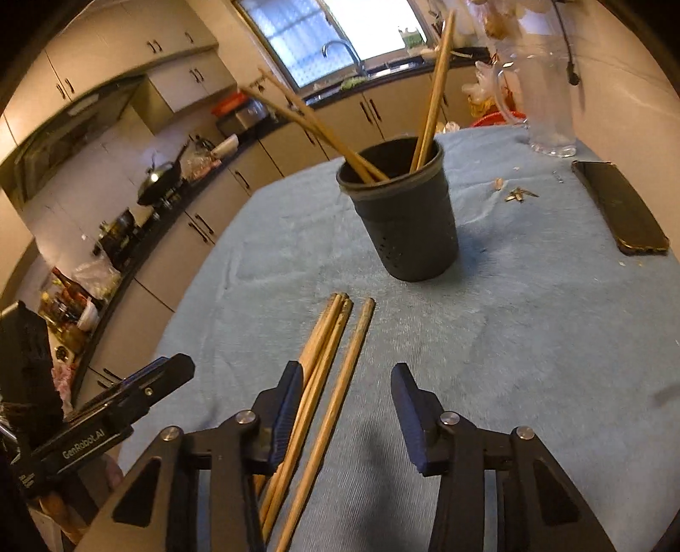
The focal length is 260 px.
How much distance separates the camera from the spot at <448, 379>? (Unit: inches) 6
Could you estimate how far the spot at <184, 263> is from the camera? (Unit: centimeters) 98
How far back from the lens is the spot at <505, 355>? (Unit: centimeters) 15
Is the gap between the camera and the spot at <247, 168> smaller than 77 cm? No.
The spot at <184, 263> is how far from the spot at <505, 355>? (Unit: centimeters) 118
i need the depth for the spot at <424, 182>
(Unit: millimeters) 147
